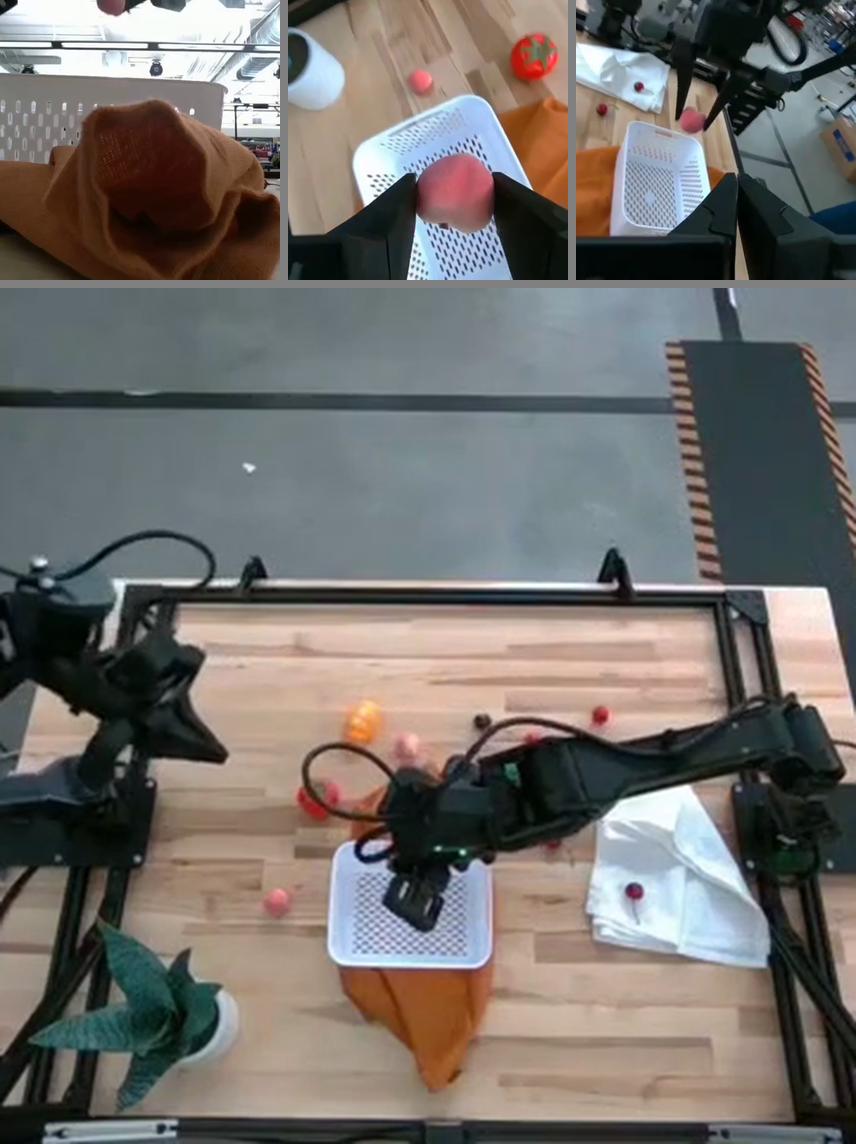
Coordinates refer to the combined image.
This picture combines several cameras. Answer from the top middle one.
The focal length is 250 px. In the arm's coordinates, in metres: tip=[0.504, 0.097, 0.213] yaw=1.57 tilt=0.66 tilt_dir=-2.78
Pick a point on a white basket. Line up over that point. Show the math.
White basket: pixel (436, 148)
Spot straight below the gripper: (457, 183)
Gap right in the picture ≈ -0.060 m
Gap up in the picture ≈ 0.062 m
Picture right, in the arm's axes = (cos(yaw), sin(yaw)) = (cos(1.57), sin(1.57)) = (0.001, 1.000)
Picture up, in the arm's axes = (-sin(yaw), cos(yaw)) = (-1.000, 0.001)
Move = gap right × picture right + gap up × picture up = -0.060 × (0.001, 1.000) + 0.062 × (-1.000, 0.001) = (-0.062, -0.060) m
New position = tip + move = (0.504, 0.097) + (-0.062, -0.060) = (0.442, 0.037) m
Distance to move = √((-0.062)² + (-0.060)²) = 0.086 m
Lined up to begin with (within 0.02 m)? 0.086 ≥ 0.02, so no
